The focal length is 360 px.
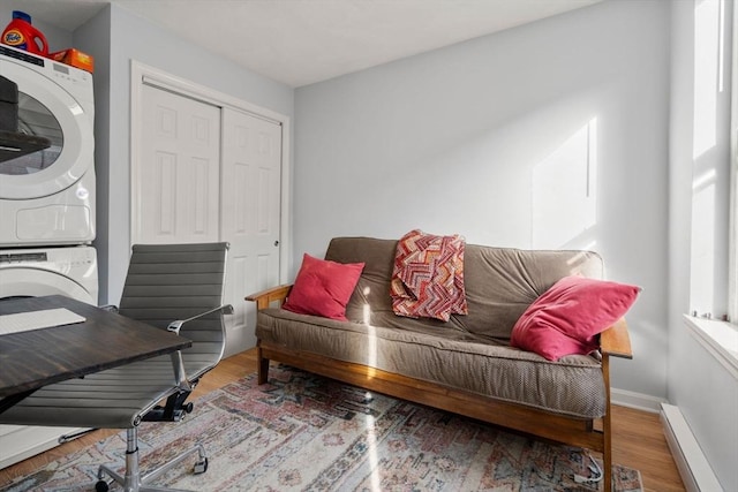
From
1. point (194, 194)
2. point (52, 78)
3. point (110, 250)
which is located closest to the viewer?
point (52, 78)

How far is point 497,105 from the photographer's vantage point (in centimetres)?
249

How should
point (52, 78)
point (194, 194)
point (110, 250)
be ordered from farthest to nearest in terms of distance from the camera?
1. point (194, 194)
2. point (110, 250)
3. point (52, 78)

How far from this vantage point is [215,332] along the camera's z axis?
5.38ft

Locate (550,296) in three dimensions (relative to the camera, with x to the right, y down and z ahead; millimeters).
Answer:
(935, 261, 1850)

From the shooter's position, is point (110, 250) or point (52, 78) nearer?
point (52, 78)

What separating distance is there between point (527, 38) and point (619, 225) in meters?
1.35

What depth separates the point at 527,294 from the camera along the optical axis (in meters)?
2.13

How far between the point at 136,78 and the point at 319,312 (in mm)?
1920

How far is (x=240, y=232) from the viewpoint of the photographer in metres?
3.11

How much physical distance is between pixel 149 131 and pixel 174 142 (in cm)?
18

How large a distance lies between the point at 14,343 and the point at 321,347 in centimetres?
139

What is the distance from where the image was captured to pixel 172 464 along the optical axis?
1495 millimetres

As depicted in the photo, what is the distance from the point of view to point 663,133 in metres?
2.03

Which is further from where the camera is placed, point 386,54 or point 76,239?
point 386,54

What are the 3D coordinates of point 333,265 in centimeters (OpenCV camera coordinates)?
(-26, 14, 261)

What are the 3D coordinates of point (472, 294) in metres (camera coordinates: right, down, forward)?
(0.66, 0.31, 2.30)

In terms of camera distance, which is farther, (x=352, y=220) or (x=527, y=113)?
(x=352, y=220)

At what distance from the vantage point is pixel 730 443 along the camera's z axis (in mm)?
1231

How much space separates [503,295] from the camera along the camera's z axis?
7.22ft

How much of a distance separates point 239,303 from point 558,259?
2501mm

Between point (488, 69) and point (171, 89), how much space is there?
2241 mm

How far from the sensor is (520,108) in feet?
7.92
